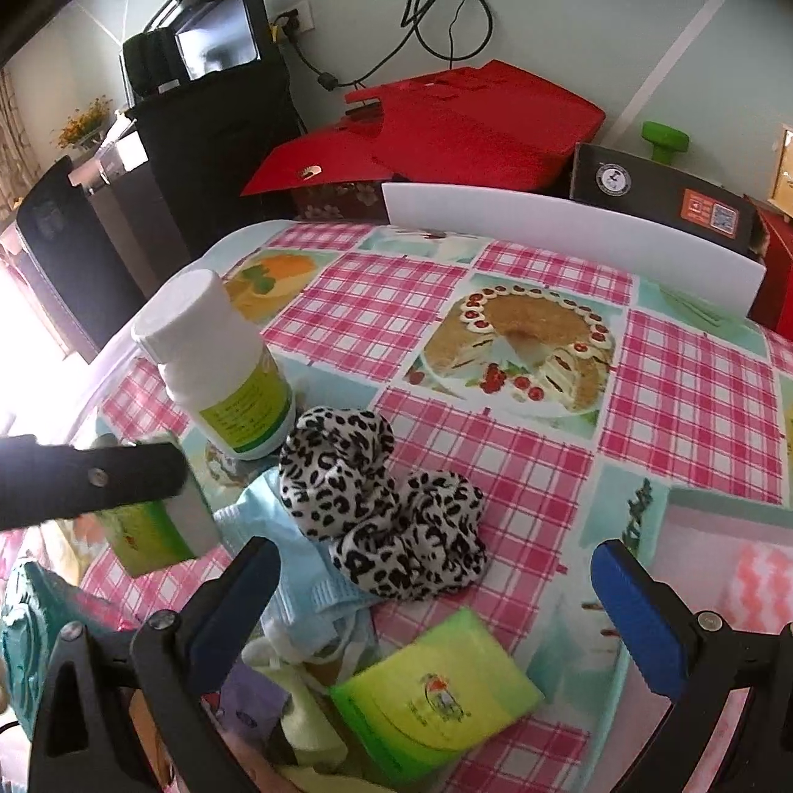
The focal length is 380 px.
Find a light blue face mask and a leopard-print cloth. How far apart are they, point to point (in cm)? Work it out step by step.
Light blue face mask: pixel (292, 562), depth ~ 14.3 cm
Leopard-print cloth: pixel (383, 507), depth ~ 14.4 cm
Gap across the image ~ 4.7 cm
Depth gap = 14.4 - 14.3 = 0.1 cm
Total distance = sqrt(gap across the image**2 + depth gap**2) = sqrt(4.7**2 + 0.1**2) = 4.7 cm
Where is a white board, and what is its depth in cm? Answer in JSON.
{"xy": [573, 226], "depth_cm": 29.1}
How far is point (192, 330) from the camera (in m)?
0.13
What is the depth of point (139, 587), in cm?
16.0
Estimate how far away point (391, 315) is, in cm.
25.5
